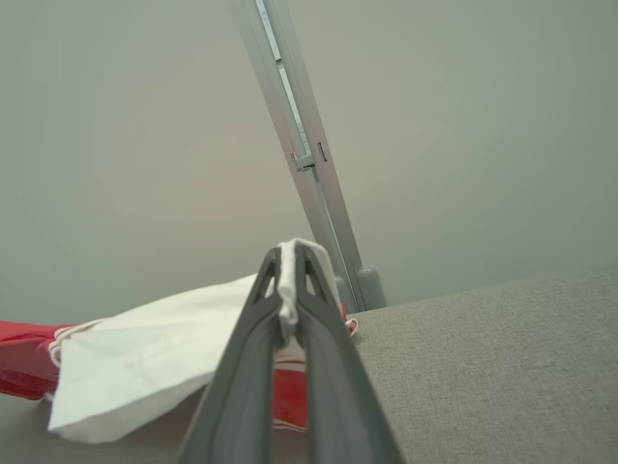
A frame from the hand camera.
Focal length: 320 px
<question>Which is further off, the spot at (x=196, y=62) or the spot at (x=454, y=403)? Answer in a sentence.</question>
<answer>Comparing the spot at (x=196, y=62) with the spot at (x=454, y=403), the object at greater depth is the spot at (x=196, y=62).</answer>
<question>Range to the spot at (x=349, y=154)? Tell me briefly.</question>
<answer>The camera depth at the spot at (x=349, y=154) is 56 centimetres.</answer>
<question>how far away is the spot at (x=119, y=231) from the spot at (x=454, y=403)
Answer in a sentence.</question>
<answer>The distance from the spot at (x=454, y=403) to the spot at (x=119, y=231) is 65 centimetres.</answer>
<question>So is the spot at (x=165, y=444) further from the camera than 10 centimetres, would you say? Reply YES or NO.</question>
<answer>YES.</answer>
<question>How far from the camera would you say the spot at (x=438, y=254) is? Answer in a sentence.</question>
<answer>The spot at (x=438, y=254) has a depth from the camera of 63 centimetres.</answer>
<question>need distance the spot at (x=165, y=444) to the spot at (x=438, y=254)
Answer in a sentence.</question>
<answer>distance from the spot at (x=165, y=444) to the spot at (x=438, y=254) is roughly 54 centimetres</answer>
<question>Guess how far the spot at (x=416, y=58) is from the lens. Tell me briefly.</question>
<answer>The depth of the spot at (x=416, y=58) is 49 centimetres.</answer>
